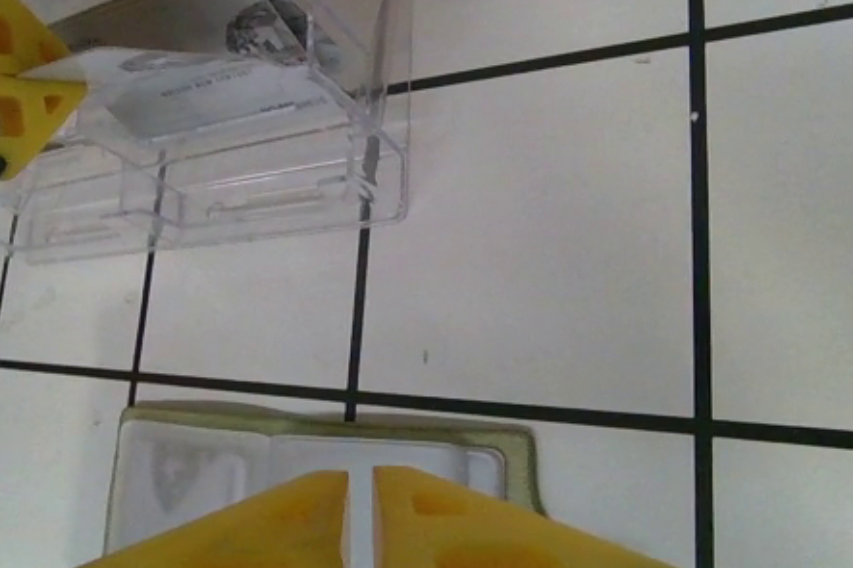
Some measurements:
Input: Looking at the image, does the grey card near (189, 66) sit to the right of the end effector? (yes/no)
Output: No
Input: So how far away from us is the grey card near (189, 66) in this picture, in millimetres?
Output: 220 mm
